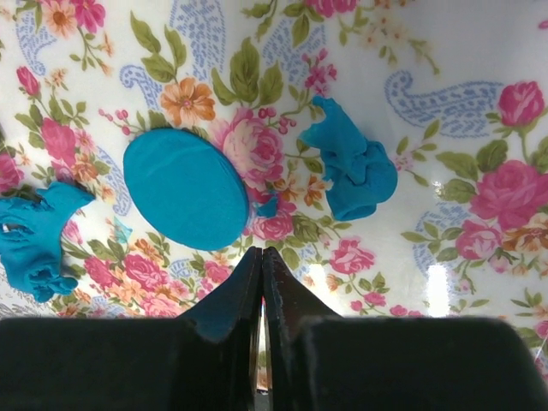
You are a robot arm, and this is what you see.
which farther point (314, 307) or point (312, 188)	Point (312, 188).
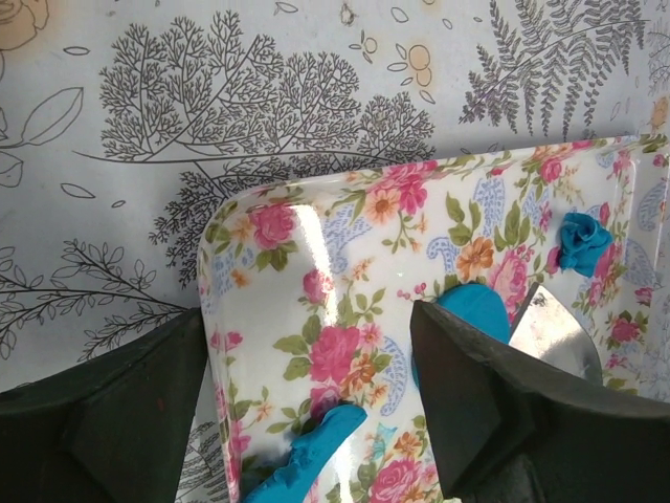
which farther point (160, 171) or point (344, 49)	Point (344, 49).
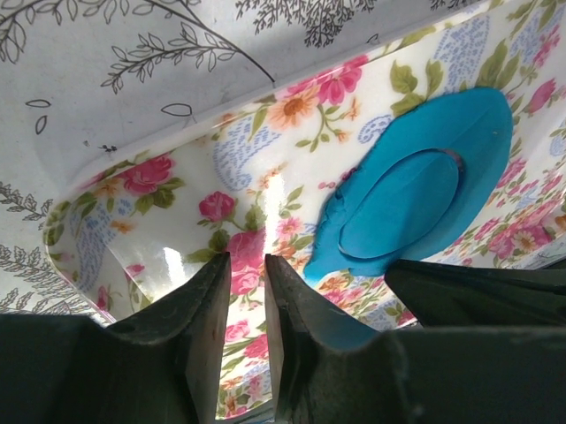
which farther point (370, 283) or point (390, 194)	Point (370, 283).
